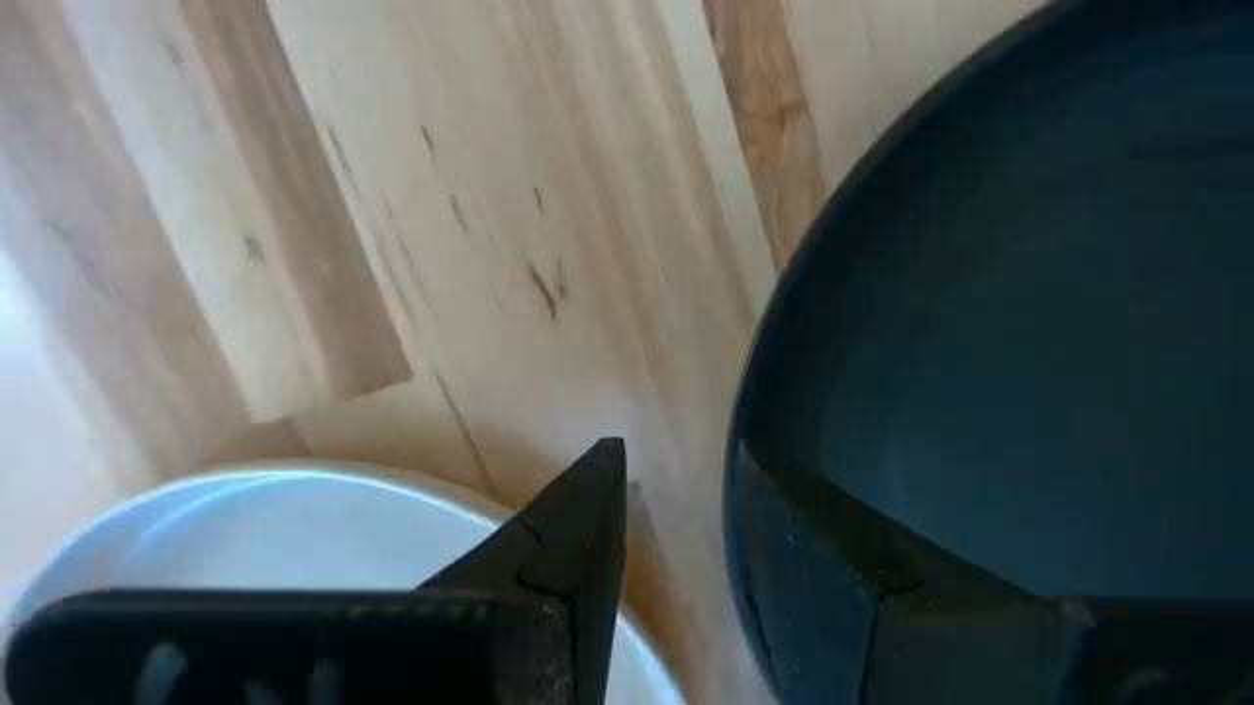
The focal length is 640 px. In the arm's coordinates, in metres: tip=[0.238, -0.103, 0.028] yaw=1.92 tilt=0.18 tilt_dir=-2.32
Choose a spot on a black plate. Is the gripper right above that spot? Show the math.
Black plate: at (1000, 375)
Spot straight below the gripper: (689, 402)
Gap right in the picture ≈ 0.067 m
Gap up in the picture ≈ 0.010 m
Picture right, in the arm's axes = (cos(yaw), sin(yaw)) = (cos(1.92), sin(1.92)) = (-0.342, 0.940)
Picture up, in the arm's axes = (-sin(yaw), cos(yaw)) = (-0.940, -0.342)
Move = gap right × picture right + gap up × picture up = 0.067 × (-0.342, 0.940) + 0.010 × (-0.940, -0.342) = (-0.032, 0.060) m
New position = tip + move = (0.238, -0.103) + (-0.032, 0.060) = (0.206, -0.043) m
Length of the move = √((-0.032)² + 0.060²) = 0.068 m
Lined up (within 0.02 m)? 0.068 ≥ 0.02, so no
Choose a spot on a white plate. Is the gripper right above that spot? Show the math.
White plate: at (281, 525)
Spot straight below the gripper: (689, 402)
Gap right in the picture ≈ -0.102 m
Gap up in the picture ≈ -0.031 m
Picture right, in the arm's axes = (cos(yaw), sin(yaw)) = (cos(1.92), sin(1.92)) = (-0.342, 0.940)
Picture up, in the arm's axes = (-sin(yaw), cos(yaw)) = (-0.940, -0.342)
Move = gap right × picture right + gap up × picture up = -0.102 × (-0.342, 0.940) + (-0.031) × (-0.940, -0.342) = (0.064, -0.085) m
New position = tip + move = (0.238, -0.103) + (0.064, -0.085) = (0.302, -0.188) m
Length of the move = √(0.064² + (-0.085)²) = 0.106 m
Lined up (within 0.02 m)? 0.106 ≥ 0.02, so no
